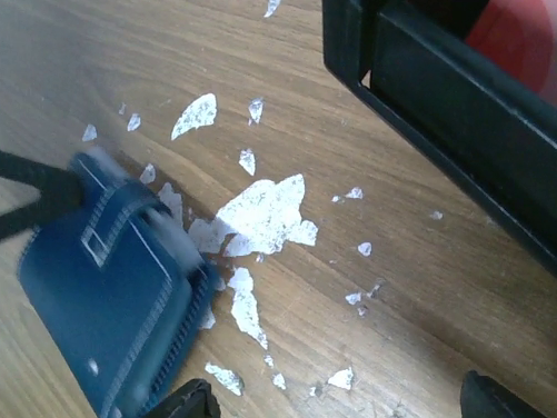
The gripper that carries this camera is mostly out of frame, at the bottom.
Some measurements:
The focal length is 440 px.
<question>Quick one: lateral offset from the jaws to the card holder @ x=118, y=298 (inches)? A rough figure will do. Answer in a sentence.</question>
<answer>To be in line with the card holder @ x=118, y=298, the fingertips should slide 3in left.</answer>
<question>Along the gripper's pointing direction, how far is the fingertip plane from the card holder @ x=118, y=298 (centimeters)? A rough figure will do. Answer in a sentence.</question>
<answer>The along-axis distance from the fingertips to the card holder @ x=118, y=298 works out to 7cm.</answer>
